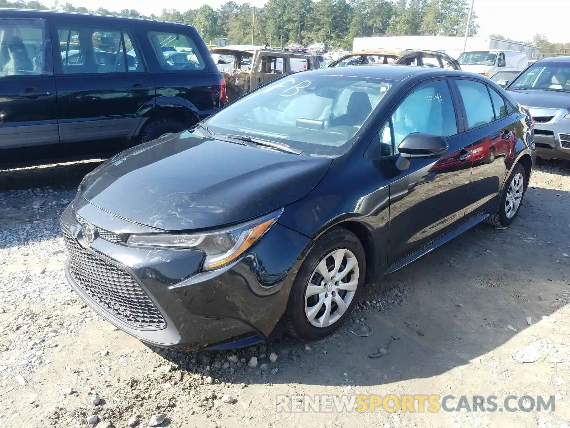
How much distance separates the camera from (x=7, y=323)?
299 centimetres

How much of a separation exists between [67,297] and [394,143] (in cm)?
260

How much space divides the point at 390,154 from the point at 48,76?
3939 mm

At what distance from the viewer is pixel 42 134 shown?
16.2 ft

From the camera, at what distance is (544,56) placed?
3778 cm

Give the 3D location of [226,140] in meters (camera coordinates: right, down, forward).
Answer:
(-0.42, -0.53, 3.27)

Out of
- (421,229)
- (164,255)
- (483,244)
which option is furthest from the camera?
(483,244)

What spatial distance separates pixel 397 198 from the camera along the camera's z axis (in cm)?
306

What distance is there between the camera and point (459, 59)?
19281 millimetres

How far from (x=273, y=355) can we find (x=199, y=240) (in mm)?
927

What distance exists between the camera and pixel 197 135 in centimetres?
352

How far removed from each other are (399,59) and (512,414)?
9.54 meters

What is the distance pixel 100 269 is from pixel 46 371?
27.5 inches

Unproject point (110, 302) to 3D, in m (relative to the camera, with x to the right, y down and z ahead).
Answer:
(-0.99, 0.50, 2.56)

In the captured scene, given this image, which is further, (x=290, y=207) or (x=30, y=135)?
(x=30, y=135)

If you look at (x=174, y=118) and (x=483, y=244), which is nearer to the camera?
(x=483, y=244)

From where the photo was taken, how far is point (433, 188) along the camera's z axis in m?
3.38

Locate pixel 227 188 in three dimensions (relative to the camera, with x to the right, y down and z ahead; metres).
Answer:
(-0.32, -0.14, 2.52)

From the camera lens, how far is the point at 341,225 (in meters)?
2.77

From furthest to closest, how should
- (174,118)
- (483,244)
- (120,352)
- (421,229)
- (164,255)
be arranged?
(174,118) → (483,244) → (421,229) → (120,352) → (164,255)

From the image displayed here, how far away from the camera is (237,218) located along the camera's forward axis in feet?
7.61

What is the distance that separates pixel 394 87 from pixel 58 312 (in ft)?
9.36

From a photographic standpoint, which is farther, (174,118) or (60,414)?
(174,118)
